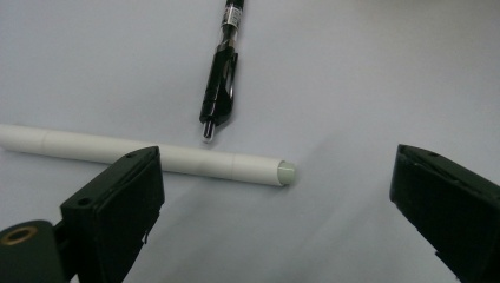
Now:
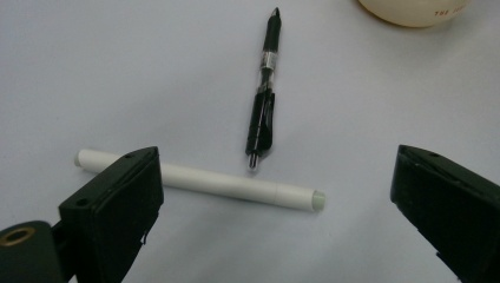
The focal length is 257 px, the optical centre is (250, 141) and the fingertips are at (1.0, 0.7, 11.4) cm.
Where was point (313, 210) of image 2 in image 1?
[280, 185]
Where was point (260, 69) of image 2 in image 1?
[222, 26]
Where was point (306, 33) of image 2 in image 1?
out of view
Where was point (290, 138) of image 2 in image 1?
[256, 103]
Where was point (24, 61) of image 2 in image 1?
out of view
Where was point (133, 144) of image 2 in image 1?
[70, 118]
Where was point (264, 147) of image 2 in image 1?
[222, 114]
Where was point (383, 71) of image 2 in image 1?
[367, 25]
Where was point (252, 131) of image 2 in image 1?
[209, 94]
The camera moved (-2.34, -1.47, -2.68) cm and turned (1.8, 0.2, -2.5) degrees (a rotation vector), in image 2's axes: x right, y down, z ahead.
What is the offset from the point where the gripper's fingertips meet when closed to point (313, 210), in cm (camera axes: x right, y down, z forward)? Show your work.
Match in image 1: (280, 185)
Lens distortion: small
With the camera's turn undone = (280, 185) rotated by (-1.8, -0.2, 2.5) degrees = (277, 195)
Disparity in x = 277 - 313 = -36 px
Pixels from centre = 277 - 250 = 27 px
Depth = (focal length * move right - pixels from centre * move ahead) / disparity = (257 * (-2.34) - 27 * (-2.68)) / (-36) = (-601.38 - (-72.36)) / (-36) = -529.02 / (-36) = 14.7 cm
Right of the camera = (x - centre x) * depth / focal length = (313 - 250) * 14.7 / 257 = 3.6 cm
Down from the camera = (y - centre y) * depth / focal length = (210 - 141) * 14.7 / 257 = 3.9 cm
Offset = (right, down, depth) - fingertips = (3.6, 3.9, 14.7) - (1.0, 0.7, 11.4) = (2.6, 3.2, 3.3) cm
Is that point where the fingertips would close? no
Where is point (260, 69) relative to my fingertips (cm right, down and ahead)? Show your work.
Match in image 1: (222, 26)
Lens distortion: small
With the camera's turn undone = (222, 26) rotated by (-1.8, -0.2, 2.5) degrees = (226, 34)
Disparity in y = 34 - 69 = -35 px
Pixels from centre = 34 - 141 = -107 px
Depth = (focal length * move down - pixels from centre * move ahead) / disparity = (257 * (-1.47) - (-107) * (-2.68)) / (-35) = (-377.79 - 286.76) / (-35) = -664.55 / (-35) = 19.0 cm
Right of the camera = (x - centre x) * depth / focal length = (260 - 250) * 19.0 / 257 = 0.7 cm
Down from the camera = (y - centre y) * depth / focal length = (69 - 141) * 19.0 / 257 = -5.3 cm
Offset = (right, down, depth) - fingertips = (0.7, -5.3, 19.0) - (1.0, 0.7, 11.4) = (-0.3, -6.0, 7.6) cm
Is that point where the fingertips would close? no
